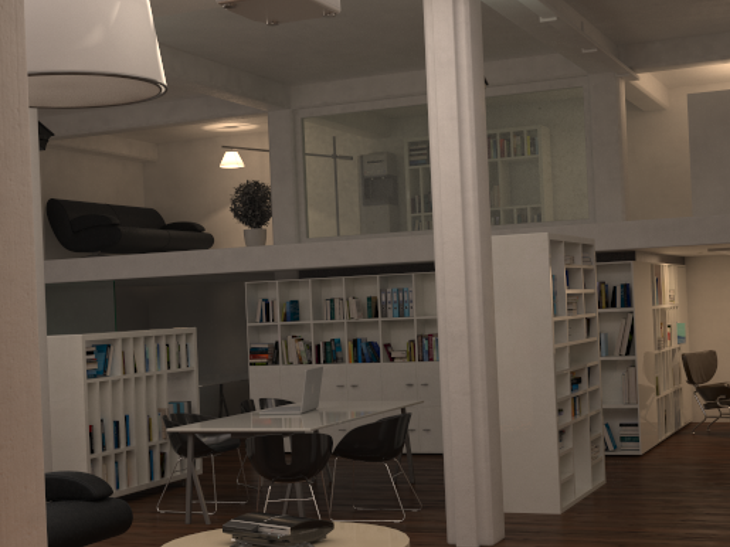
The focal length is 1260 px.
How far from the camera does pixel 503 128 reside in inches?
682

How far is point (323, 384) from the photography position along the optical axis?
1766 centimetres

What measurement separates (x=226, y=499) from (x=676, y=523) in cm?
504

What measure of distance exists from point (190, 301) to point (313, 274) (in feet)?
19.4

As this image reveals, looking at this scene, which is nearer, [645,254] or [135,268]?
[645,254]

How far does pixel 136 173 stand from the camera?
23.8 metres

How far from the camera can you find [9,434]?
4.90 m

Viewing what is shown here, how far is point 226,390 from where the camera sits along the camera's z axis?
23.3m

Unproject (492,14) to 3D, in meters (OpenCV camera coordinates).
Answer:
(1.45, -2.95, 14.43)

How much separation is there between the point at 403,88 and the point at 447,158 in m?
7.23

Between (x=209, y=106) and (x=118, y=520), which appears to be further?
(x=209, y=106)

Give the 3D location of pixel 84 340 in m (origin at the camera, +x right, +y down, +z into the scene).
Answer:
(-2.97, 0.71, 13.24)

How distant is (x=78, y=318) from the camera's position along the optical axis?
19240 mm

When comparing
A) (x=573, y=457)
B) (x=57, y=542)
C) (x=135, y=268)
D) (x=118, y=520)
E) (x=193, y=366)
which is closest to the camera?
(x=57, y=542)

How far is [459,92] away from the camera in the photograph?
10.7m

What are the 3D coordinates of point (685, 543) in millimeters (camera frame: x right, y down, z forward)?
(2639, 2227, 10370)

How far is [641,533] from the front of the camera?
10.9 meters

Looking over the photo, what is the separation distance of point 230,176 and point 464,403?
1342 cm

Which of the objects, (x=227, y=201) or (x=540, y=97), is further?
(x=227, y=201)

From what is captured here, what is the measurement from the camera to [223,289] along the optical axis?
76.6ft

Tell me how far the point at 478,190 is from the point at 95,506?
410 centimetres

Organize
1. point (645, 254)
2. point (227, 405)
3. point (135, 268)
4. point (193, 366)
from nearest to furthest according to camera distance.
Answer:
point (193, 366) → point (645, 254) → point (135, 268) → point (227, 405)

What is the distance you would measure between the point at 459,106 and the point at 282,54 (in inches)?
231
